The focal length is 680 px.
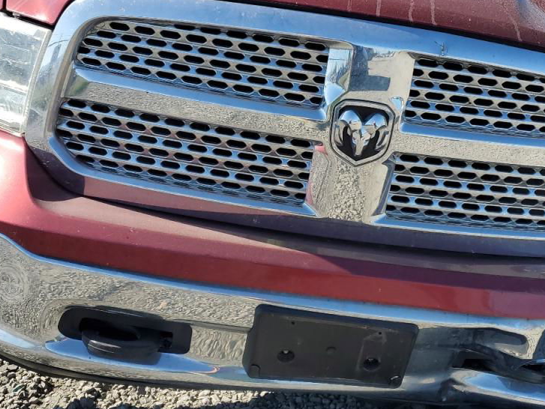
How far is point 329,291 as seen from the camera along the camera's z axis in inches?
54.6

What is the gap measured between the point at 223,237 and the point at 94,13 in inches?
20.8

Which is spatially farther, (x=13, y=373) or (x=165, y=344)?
(x=13, y=373)

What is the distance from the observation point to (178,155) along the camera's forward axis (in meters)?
1.47

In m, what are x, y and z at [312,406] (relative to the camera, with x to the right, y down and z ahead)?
(0.12, 0.59, 2.06)

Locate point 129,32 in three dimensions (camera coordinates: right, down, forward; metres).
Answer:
(-0.29, -0.36, 1.40)

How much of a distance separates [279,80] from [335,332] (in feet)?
1.75

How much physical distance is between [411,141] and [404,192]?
0.41 ft

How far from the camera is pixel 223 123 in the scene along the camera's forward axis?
1.41m

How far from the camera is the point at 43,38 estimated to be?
1.46 meters

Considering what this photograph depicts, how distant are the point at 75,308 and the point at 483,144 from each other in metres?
0.93

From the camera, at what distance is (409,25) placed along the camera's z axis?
4.51 feet

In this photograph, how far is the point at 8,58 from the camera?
1.53 meters

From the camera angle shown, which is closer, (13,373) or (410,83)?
(410,83)

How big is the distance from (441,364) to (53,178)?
36.9 inches

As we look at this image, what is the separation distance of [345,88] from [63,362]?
0.83 metres

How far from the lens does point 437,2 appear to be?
4.63 ft

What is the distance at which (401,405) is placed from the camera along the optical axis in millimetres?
2061

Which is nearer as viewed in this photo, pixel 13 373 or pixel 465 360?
pixel 465 360

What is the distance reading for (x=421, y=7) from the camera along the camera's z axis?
139cm

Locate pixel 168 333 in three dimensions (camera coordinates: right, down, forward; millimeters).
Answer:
(-221, 274, 1503)
